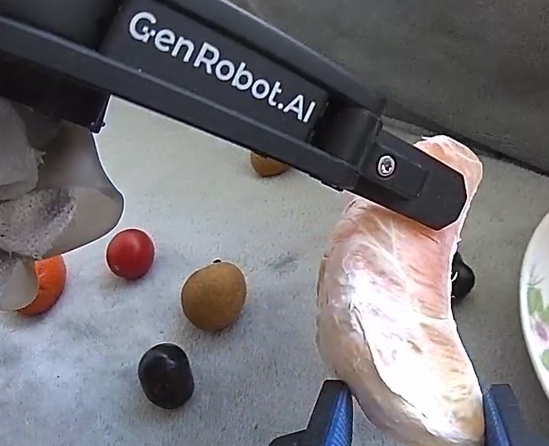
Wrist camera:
Query: Given 0.47 meters, is the spot at [139, 289] nearer the camera than that? Answer yes or no.
Result: Yes
Query: How far is the spot at [276, 321] from where the picture was taken? Measure in meters. Round it. Just the number.
Result: 0.21
Query: Depth of the spot at [390, 387] from the viewer? Measure in meters. Round it. Just the number.
Result: 0.10
Query: How far is the spot at [469, 313] from me, looking through this camera? Measure in meters. Round it. Just the number.
Result: 0.19
Query: The spot at [324, 52] nearer to the lens than the spot at [318, 440]? Answer yes or no.
Result: No
Query: What distance separates the spot at [43, 314] from the camera? Measure in meters. Round it. Just the number.
Result: 0.24
Query: The spot at [390, 387] and the spot at [469, 313]: distance? Measure in meters. Round it. Just the number.
Result: 0.11
